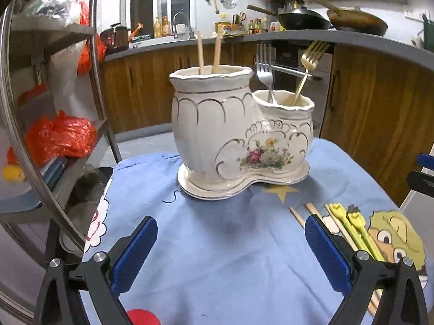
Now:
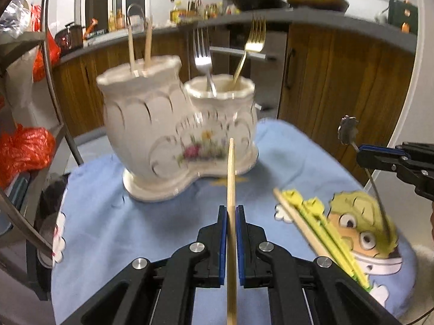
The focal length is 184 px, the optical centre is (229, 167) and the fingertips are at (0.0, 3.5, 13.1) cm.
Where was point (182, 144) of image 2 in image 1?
[248, 148]
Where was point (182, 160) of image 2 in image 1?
[244, 163]
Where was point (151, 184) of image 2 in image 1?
[209, 183]
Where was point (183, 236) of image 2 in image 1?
[238, 238]
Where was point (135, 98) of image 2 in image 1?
[211, 97]
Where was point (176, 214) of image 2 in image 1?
[229, 216]
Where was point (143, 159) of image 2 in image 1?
[210, 156]
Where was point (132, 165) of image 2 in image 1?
[198, 162]
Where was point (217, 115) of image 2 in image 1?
[282, 125]
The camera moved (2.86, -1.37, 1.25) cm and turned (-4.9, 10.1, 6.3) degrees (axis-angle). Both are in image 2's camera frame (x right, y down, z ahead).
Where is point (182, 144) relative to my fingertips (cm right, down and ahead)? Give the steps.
Same point in image 1: (248, 148)
Lens distortion: too large to triangulate
Estimated depth ≈ 17.3 cm
Right of the camera ≈ -4.6 cm
Down from the camera ≈ -2.2 cm
From the fingertips = (right, down, depth) - fingertips = (-4.6, -2.2, 17.3) - (0.0, 3.5, 13.1) = (-4.6, -5.7, 4.2) cm
Would closing now pinch that exact spot? no
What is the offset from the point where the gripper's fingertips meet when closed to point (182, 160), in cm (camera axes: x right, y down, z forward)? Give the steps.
Same point in image 1: (244, 163)
Lens distortion: small
Without the rotation = (244, 163) rotated by (4.9, -10.1, -6.3) degrees = (210, 147)
Shift in x = 210 - 182 = 28 px
Pixels from centre = 210 - 229 = -19 px
Depth = (focal length · move right - pixels from centre · move ahead) / shift = (184 · 2.86 - (-19) · 1.25) / 28 = (526.24 - (-23.75)) / 28 = 549.99 / 28 = 19.6 cm
Right of the camera = (x - centre x) · depth / focal length = (182 - 229) · 19.6 / 184 = -5.0 cm
Down from the camera = (y - centre y) · depth / focal length = (160 - 167) · 19.6 / 184 = -0.7 cm
From the fingertips = (right, down, depth) - fingertips = (-5.0, -0.7, 19.6) - (0.0, 3.5, 13.1) = (-5.0, -4.2, 6.5) cm
Would closing now pinch that exact spot? no
